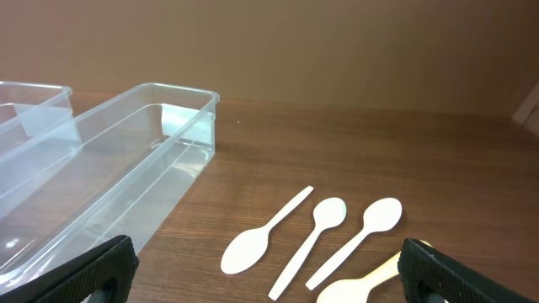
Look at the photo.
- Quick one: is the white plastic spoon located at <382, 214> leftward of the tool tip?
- no
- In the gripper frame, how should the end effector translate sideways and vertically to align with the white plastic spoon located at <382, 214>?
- right by 14.2 centimeters and down by 14.1 centimeters
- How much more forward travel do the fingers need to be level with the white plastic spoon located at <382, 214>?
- 20.4 centimeters
